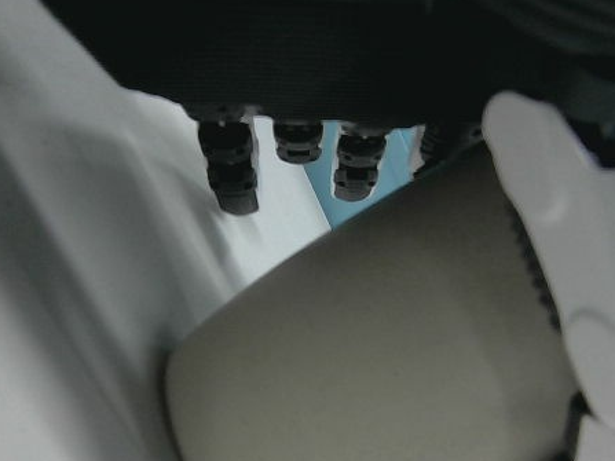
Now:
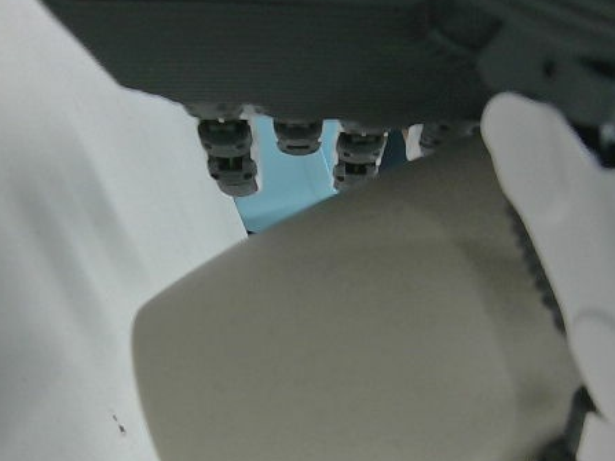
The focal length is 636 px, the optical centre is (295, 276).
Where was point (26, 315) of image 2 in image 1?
hidden
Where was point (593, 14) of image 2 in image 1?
on the gripper
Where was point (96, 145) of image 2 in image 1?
[272, 225]
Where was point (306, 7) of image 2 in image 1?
on the gripper
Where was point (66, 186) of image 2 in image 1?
hidden
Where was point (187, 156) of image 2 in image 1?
[308, 209]
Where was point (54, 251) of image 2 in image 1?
hidden
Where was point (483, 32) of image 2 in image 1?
on the gripper
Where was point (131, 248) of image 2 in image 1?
hidden
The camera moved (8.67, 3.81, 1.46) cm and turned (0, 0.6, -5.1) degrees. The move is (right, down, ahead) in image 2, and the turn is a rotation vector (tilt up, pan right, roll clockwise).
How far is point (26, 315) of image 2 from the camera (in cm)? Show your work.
Match in image 1: hidden, so can't triangulate
Estimated depth: about 22.7 cm
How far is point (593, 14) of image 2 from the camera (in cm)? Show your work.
Match in image 1: it moves with the camera, so can't triangulate
Estimated depth: about 6.0 cm
